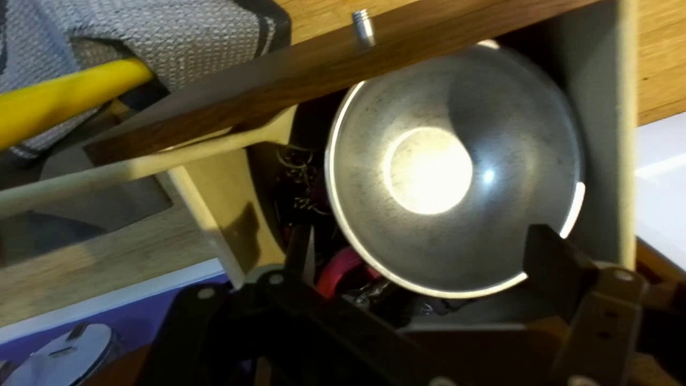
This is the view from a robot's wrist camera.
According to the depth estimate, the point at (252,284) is 0.12 m from the camera.
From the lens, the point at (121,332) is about 1.21 m away.
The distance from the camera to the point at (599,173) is 0.29 m.
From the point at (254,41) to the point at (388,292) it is 0.86 m.
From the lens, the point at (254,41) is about 1.04 m away.
